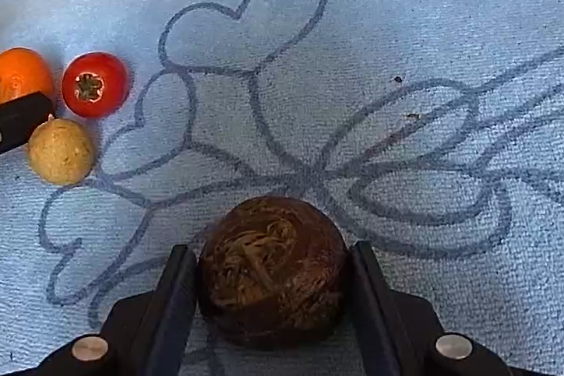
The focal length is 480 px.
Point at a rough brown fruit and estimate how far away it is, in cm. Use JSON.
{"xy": [61, 149], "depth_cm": 16.4}
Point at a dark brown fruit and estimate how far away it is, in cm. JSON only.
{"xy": [273, 261], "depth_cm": 10.9}
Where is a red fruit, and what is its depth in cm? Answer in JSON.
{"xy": [95, 79], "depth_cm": 18.1}
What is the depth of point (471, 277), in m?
0.114
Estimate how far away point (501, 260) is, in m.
0.114
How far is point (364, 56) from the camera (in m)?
0.173
